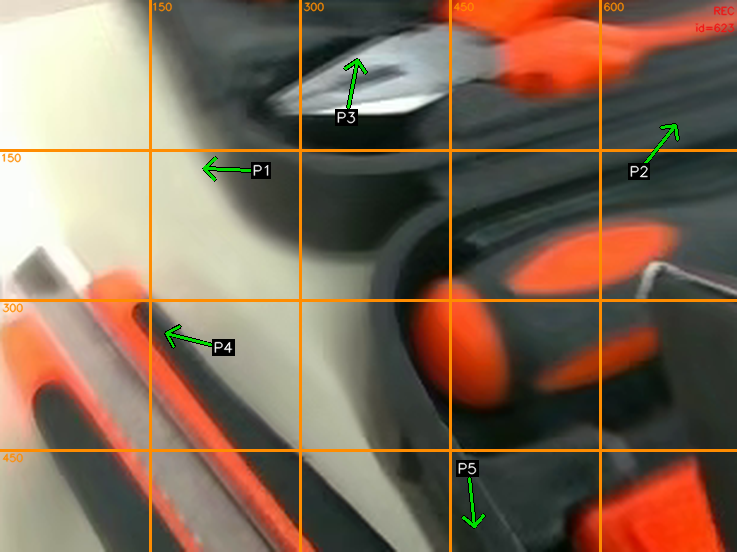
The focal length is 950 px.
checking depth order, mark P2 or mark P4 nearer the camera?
I'd say mark P4.
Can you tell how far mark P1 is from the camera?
Depth: 20.9 centimetres.
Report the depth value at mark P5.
Roughly 13.5 centimetres.
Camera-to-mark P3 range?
I'd say 20.8 centimetres.
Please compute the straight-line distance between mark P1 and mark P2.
About 9.9 centimetres apart.
